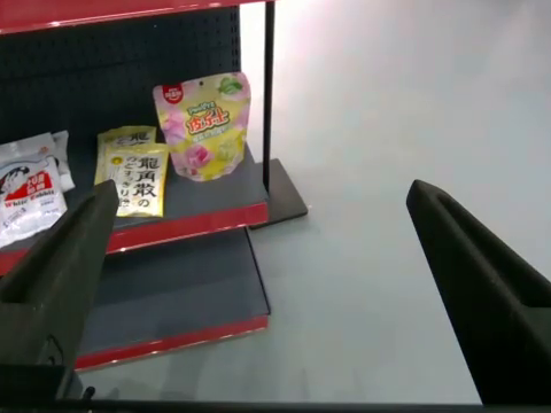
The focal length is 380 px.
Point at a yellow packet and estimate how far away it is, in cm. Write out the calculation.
Pixel: (132, 162)
Endpoints: (96, 168), (166, 174)
Apparent size = sqrt((166 - 96)^2 + (174 - 168)^2) = 70 px
Real size: about 14.9 cm
Depth = focal length * real size / apparent size = 380 * 14.9 / 70 = 80.9 cm
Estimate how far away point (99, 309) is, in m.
1.04
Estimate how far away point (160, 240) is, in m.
0.72
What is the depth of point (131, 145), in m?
0.81
